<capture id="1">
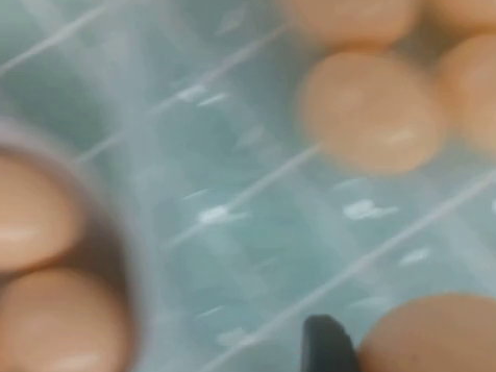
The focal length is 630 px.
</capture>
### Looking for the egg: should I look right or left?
Right

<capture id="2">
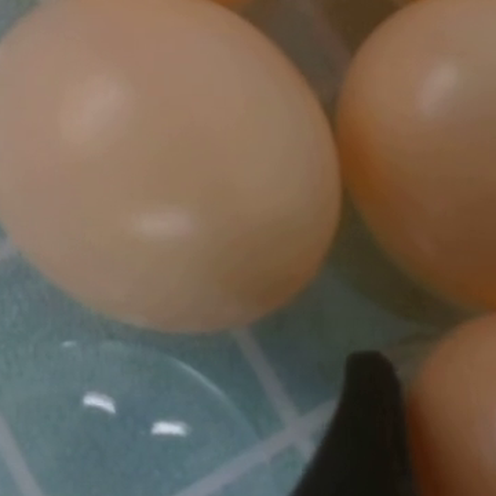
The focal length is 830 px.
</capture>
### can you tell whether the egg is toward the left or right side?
Left

